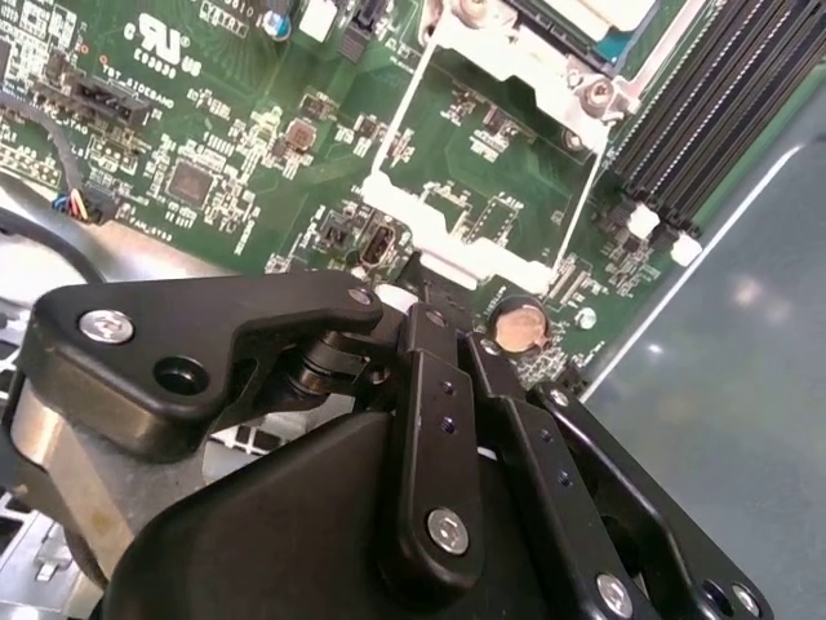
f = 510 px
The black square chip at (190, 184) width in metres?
0.011m
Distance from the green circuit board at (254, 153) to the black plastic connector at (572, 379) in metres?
0.145m
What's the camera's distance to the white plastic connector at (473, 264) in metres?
0.139m
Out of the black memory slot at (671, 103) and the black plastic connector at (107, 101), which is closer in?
the black plastic connector
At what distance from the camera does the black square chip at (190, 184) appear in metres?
0.156m
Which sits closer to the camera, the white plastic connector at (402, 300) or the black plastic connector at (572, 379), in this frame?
the white plastic connector
